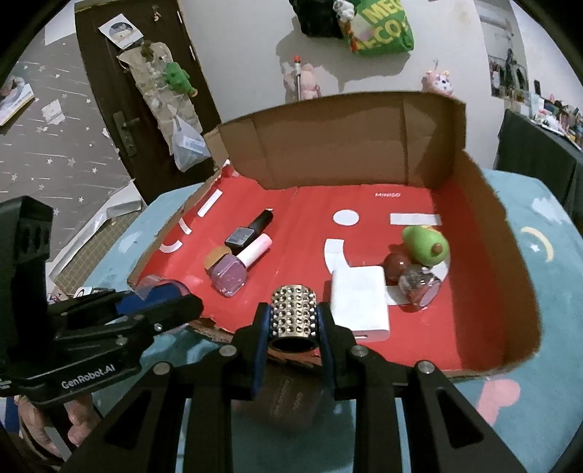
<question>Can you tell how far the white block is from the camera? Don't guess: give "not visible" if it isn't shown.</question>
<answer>15.8 cm</answer>
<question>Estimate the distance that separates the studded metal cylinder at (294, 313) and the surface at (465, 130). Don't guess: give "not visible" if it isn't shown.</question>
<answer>26.9 cm</answer>
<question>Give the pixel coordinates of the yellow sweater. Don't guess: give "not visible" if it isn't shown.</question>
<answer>not visible</answer>
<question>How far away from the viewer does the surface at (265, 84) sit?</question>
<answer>107.0 cm</answer>
